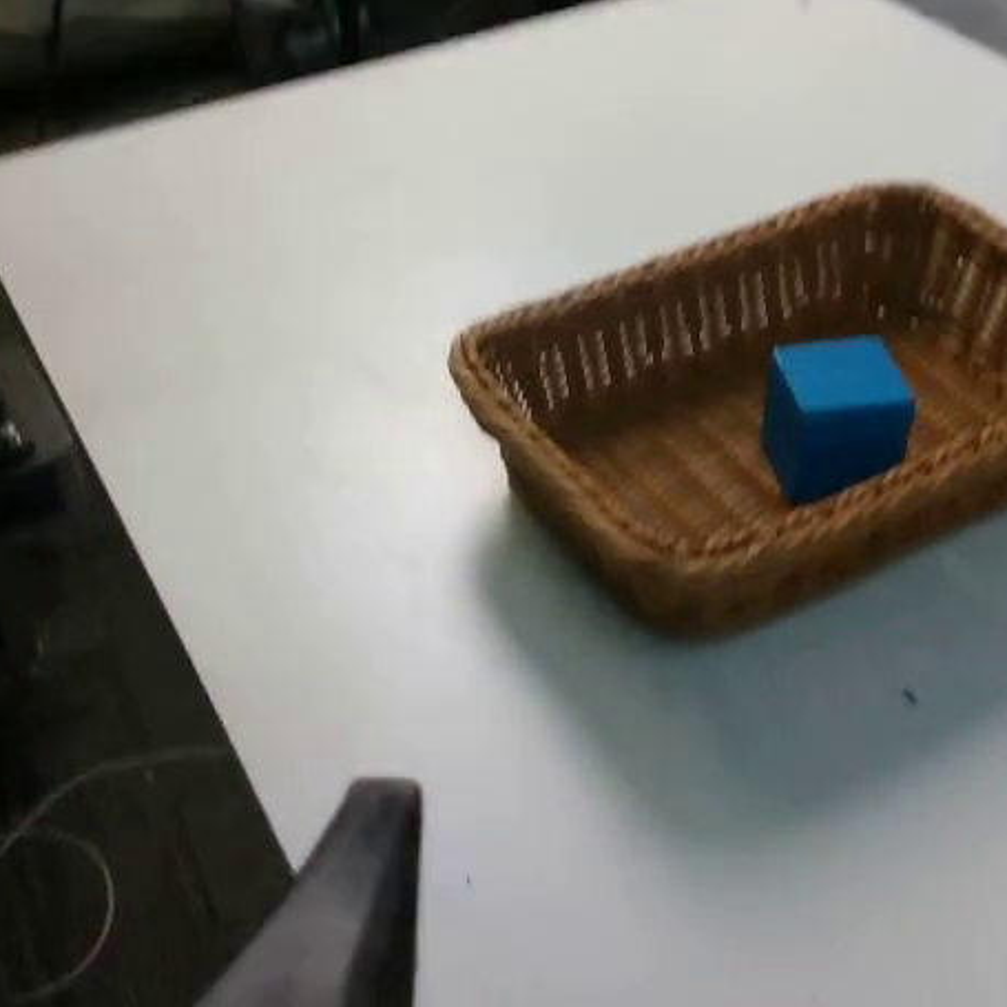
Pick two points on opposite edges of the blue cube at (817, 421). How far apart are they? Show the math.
True span ≈ 6.9 cm
Opposite edges: (763, 429), (914, 408)
Span in the image = sqrt((914 - 763)^2 + (429 - 408)^2) = 152 px
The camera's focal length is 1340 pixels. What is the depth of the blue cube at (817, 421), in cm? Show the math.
Depth = focal length * true span / span in the image = 1340 * 6.9 / 152 = 60.8 cm
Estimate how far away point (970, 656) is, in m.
0.558
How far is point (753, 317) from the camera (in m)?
0.694
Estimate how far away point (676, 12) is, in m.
1.054
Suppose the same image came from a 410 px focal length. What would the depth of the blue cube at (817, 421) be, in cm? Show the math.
Depth = focal length * true span / span in the image = 410 * 6.9 / 152 = 18.6 cm
